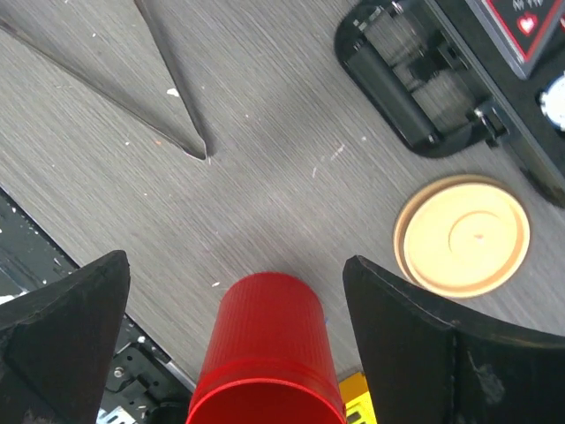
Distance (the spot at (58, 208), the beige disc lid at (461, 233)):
37.6 cm
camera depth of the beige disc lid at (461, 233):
35.2 cm
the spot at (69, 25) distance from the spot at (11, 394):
34.0 cm
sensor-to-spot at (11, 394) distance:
6.8 cm
